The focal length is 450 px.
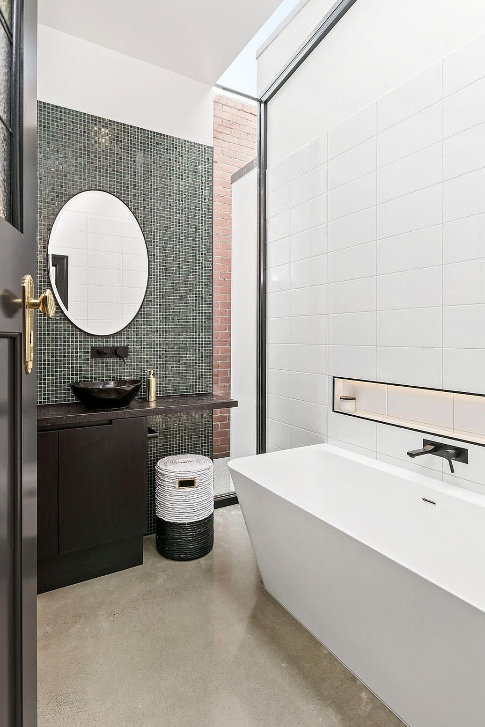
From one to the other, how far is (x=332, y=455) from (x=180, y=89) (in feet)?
9.22

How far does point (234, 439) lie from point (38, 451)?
5.68ft

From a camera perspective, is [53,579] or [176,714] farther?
[53,579]

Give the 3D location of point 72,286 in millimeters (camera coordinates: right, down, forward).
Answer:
(-1108, -503, 2885)

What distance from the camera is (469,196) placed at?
201cm

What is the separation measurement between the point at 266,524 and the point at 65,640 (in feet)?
3.45

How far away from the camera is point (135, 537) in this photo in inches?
108

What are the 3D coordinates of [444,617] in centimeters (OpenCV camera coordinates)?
(57, 72, 133)

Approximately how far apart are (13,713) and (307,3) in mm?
3808

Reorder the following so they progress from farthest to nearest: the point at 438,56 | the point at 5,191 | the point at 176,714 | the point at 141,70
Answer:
1. the point at 141,70
2. the point at 438,56
3. the point at 176,714
4. the point at 5,191

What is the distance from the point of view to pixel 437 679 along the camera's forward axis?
4.70ft

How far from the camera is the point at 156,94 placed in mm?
3134

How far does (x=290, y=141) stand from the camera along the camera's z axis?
10.5ft

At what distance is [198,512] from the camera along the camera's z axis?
9.22ft

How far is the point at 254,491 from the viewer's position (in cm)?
214

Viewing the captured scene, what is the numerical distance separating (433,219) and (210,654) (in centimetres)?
223

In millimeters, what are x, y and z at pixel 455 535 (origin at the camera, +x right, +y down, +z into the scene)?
(909, 730, 1983)

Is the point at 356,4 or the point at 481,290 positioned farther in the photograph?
the point at 356,4

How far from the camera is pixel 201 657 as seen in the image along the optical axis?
1.98m

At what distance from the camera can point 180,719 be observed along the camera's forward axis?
5.50 ft

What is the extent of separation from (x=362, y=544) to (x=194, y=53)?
3172 millimetres

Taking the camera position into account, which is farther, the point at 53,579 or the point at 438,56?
the point at 53,579

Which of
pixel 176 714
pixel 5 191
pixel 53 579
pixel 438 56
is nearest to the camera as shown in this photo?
pixel 5 191
